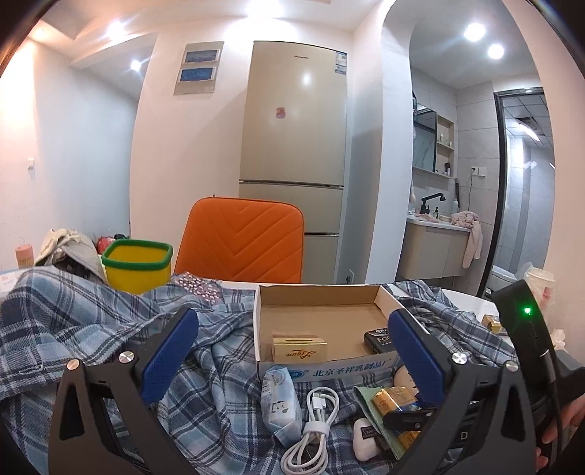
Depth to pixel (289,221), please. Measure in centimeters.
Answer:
54.0 cm
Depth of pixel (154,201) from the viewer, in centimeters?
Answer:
140.4 cm
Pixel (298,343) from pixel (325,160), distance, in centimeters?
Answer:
98.3 cm
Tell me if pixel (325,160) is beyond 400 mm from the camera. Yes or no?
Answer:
yes
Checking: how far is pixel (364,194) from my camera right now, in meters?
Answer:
1.370 m
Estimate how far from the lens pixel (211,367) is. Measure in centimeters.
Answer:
20.7 cm
